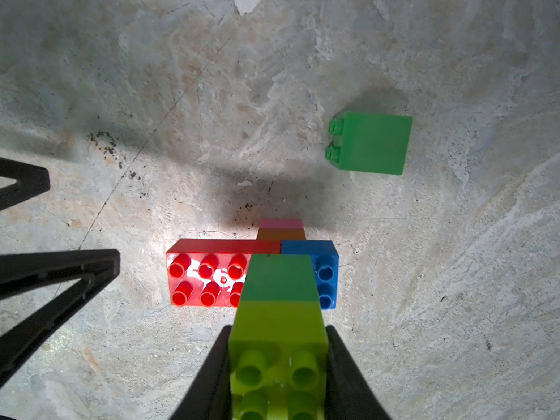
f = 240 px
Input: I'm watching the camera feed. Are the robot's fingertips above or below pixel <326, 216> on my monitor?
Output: below
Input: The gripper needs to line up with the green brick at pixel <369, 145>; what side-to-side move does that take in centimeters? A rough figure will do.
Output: right by 6 centimetres
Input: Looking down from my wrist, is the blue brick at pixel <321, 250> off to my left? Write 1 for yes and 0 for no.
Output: 0
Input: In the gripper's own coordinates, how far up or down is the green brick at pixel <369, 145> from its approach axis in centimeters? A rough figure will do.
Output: up by 5 centimetres
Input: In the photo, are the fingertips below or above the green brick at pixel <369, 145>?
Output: below
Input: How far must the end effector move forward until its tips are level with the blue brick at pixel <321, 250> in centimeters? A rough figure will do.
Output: approximately 5 centimetres
